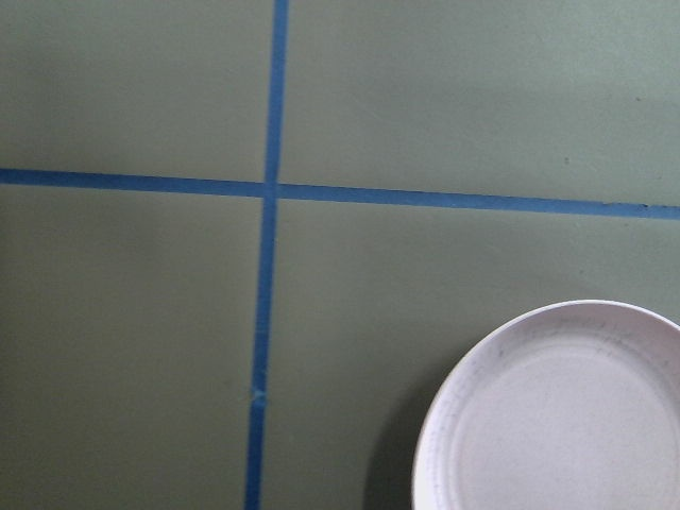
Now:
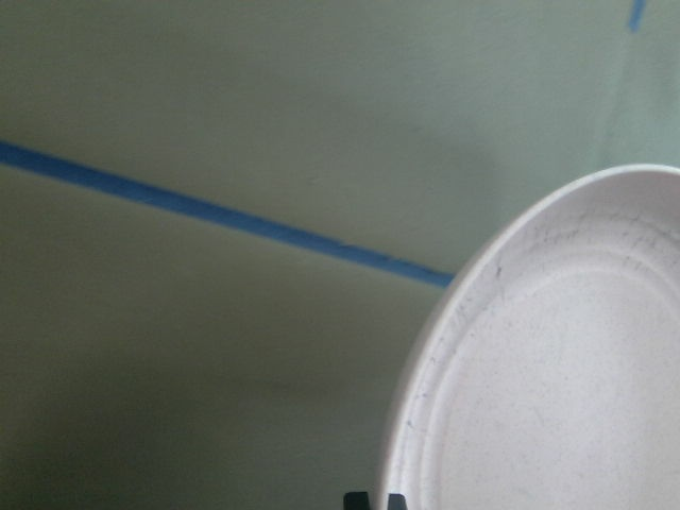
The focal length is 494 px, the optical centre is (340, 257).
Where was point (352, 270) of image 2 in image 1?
[631, 218]
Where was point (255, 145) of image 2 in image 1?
[532, 140]
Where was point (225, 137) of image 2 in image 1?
[510, 140]
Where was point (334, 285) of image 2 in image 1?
[619, 233]
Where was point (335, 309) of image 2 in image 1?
[625, 252]
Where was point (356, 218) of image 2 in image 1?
[623, 175]
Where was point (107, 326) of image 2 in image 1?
[464, 296]
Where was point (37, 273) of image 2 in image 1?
[413, 267]
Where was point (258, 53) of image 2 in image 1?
[518, 73]
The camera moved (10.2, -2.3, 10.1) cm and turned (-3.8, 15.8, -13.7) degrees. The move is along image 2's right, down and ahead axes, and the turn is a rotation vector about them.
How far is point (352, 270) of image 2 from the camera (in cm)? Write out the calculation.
Match in image 1: (631, 218)
Lens distortion: small
With the camera's turn undone = (631, 218) rotated by (3.8, -15.8, 13.7) degrees = (476, 239)
Parallax in x = 476 - 352 = 124 px
Pixels from centre = 476 - 340 = 136 px
Depth = (focal length × move right - pixels from centre × move ahead) / parallax = (494 × 10.2 - 136 × 10.1) / 124 = (5038.8 - 1373.6) / 124 = 3665.2 / 124 = 29.6 cm
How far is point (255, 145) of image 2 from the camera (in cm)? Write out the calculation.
Match in image 1: (532, 140)
Lens distortion: small
With the camera's turn undone = (532, 140) rotated by (3.8, -15.8, 13.7) degrees = (414, 145)
Parallax in x = 414 - 255 = 159 px
Pixels from centre = 414 - 340 = 74 px
Depth = (focal length × move right - pixels from centre × move ahead) / parallax = (494 × 10.2 - 74 × 10.1) / 159 = (5038.8 - 747.4) / 159 = 4291.4 / 159 = 27.0 cm
